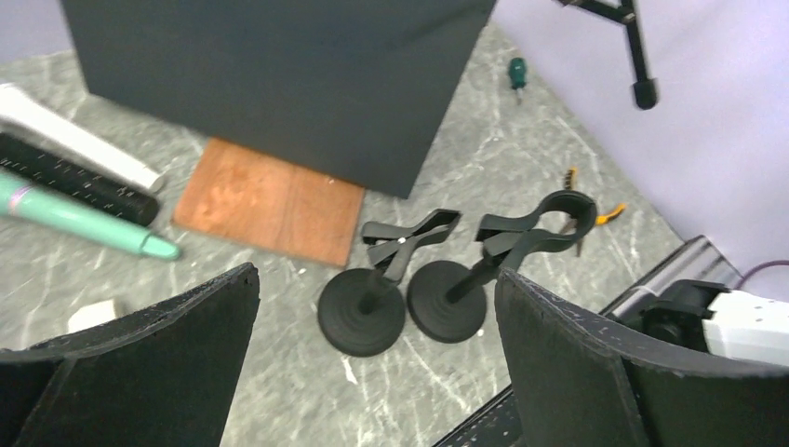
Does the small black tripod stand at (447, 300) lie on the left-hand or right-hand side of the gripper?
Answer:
right
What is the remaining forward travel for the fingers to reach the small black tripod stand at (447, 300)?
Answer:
17.2 cm
